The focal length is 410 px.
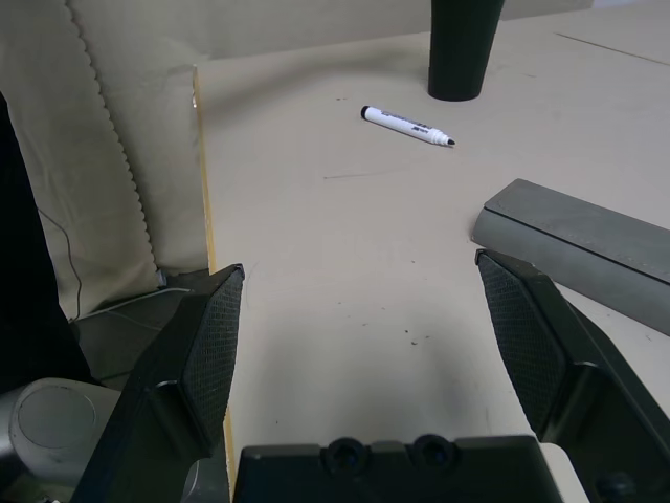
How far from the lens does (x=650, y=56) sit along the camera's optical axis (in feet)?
1.694

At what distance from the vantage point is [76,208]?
37.59 inches

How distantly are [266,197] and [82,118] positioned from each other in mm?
760

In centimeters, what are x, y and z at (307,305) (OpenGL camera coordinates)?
(-1.2, -3.1, -23.4)

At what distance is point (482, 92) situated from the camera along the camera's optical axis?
0.451m

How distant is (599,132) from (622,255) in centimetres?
21.9

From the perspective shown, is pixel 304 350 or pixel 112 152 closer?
pixel 304 350

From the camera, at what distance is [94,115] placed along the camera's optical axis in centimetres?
86.9

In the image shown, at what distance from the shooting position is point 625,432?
7.1cm

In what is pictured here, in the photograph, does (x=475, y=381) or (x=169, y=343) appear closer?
(x=169, y=343)

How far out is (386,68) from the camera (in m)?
0.524

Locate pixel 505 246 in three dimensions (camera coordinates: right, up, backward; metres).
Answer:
(0.105, 0.002, -0.246)

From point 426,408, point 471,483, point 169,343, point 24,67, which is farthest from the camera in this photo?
point 24,67

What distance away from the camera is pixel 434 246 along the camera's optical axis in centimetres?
26.7

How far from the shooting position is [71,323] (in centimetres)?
107.9

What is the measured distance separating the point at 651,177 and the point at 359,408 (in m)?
0.293

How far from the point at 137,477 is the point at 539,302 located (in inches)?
3.52

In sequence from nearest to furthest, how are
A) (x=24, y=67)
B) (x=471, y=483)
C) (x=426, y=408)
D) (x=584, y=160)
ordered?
(x=471, y=483) → (x=426, y=408) → (x=584, y=160) → (x=24, y=67)

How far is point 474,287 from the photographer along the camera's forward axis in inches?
9.34

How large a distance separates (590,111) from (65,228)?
1.049 metres

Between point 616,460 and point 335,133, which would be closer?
point 616,460

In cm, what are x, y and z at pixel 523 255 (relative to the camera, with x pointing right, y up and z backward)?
(11.3, -0.3, -24.0)

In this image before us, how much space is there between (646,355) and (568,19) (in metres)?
0.669
